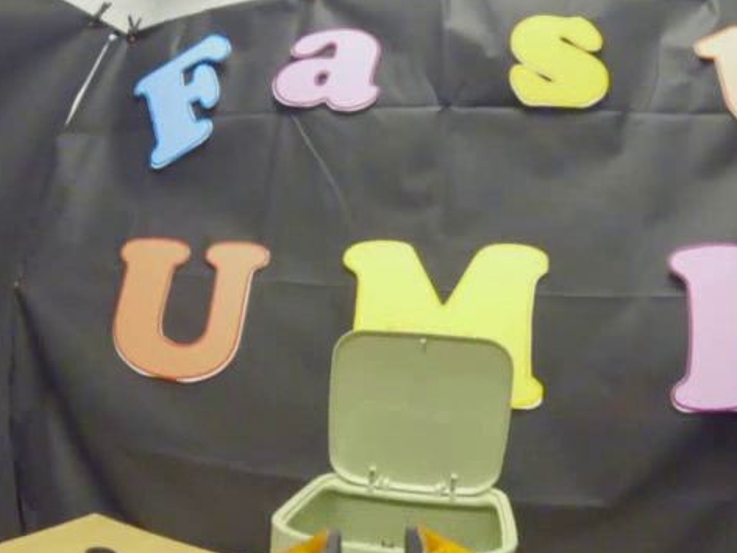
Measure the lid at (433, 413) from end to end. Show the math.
Real span ≈ 19.2 cm
Opposite edges: (330, 408), (508, 418)
Span in the image = √((508 - 330)² + (418 - 408)²) = 178 px
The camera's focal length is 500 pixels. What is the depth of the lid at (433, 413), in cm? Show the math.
Depth = focal length × real span / span in the image = 500 × 19.2 / 178 = 53.9 cm
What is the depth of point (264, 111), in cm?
95.8
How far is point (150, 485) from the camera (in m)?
0.831
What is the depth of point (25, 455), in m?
0.842
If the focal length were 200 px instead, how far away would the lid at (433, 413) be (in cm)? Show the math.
Depth = focal length × real span / span in the image = 200 × 19.2 / 178 = 21.6 cm
